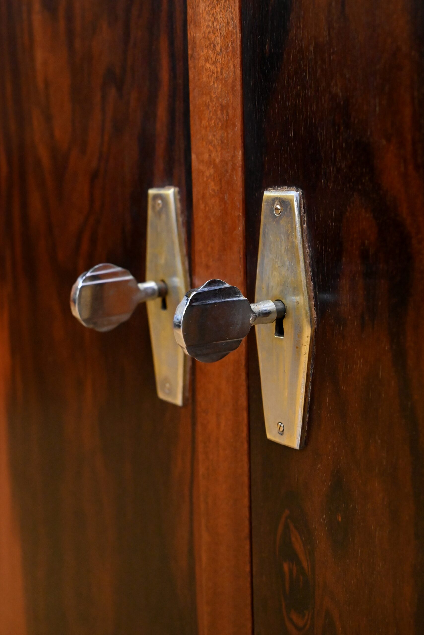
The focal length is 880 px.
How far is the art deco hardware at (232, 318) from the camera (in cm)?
41.9
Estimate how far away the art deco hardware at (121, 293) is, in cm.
50.4
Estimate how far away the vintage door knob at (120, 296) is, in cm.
50.4
